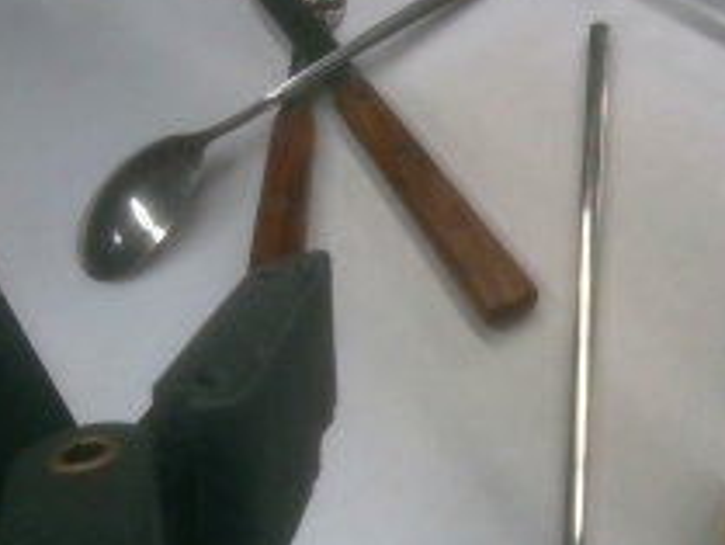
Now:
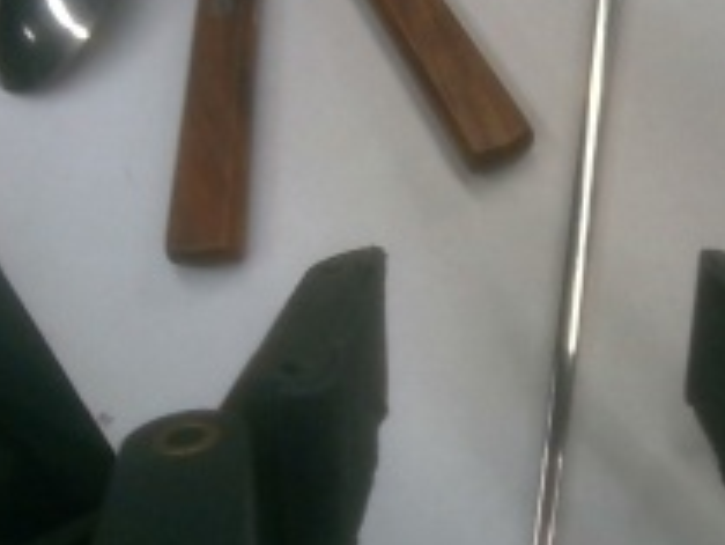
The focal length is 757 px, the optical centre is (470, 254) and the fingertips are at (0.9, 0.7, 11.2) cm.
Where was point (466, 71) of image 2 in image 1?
[479, 244]
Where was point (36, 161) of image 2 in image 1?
[114, 336]
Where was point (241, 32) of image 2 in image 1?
[294, 224]
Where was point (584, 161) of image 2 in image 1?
[580, 313]
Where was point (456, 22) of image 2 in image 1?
[469, 208]
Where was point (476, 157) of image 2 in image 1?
[491, 313]
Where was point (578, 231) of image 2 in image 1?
[579, 372]
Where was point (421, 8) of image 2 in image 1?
[441, 198]
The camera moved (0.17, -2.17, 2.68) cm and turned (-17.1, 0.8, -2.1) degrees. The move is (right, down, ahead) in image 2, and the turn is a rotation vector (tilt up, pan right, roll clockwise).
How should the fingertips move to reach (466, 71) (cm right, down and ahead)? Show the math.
Same point in image 1: (479, 244)
Lens distortion: small
Without the rotation = (479, 244) rotated by (17.1, -0.8, 2.1) degrees = (473, 10)
Shift in y = 10 - 71 = -61 px
Pixels from centre = 10 - 254 = -244 px
Depth = (focal length * move down - pixels from centre * move ahead) / shift = (757 * (-2.17) - (-244) * 2.68) / (-61) = (-1642.69 - (-653.92)) / (-61) = -988.77 / (-61) = 16.2 cm
Right of the camera = (x - centre x) * depth / focal length = (466 - 470) * 16.2 / 757 = -0.1 cm
Down from the camera = (y - centre y) * depth / focal length = (71 - 254) * 16.2 / 757 = -3.9 cm
From the fingertips = (right, down, depth) - fingertips = (-0.1, -3.9, 16.2) - (0.9, 0.7, 11.2) = (-1.0, -4.6, 5.0) cm
If I closed now, would that point be between the fingertips? no
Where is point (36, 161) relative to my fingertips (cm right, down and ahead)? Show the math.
Same point in image 1: (114, 336)
Lens distortion: small
Without the rotation = (114, 336) rotated by (17.1, -0.8, 2.1) degrees = (97, 94)
Shift in y = 94 - 161 = -67 px
Pixels from centre = 94 - 254 = -160 px
Depth = (focal length * move down - pixels from centre * move ahead) / shift = (757 * (-2.17) - (-160) * 2.68) / (-67) = (-1642.69 - (-428.8)) / (-67) = -1213.89 / (-67) = 18.1 cm
Right of the camera = (x - centre x) * depth / focal length = (36 - 470) * 18.1 / 757 = -10.4 cm
Down from the camera = (y - centre y) * depth / focal length = (161 - 254) * 18.1 / 757 = -2.2 cm
From the fingertips = (right, down, depth) - fingertips = (-10.4, -2.2, 18.1) - (0.9, 0.7, 11.2) = (-11.3, -2.9, 6.9) cm
If I closed now, would that point be between the fingertips? no
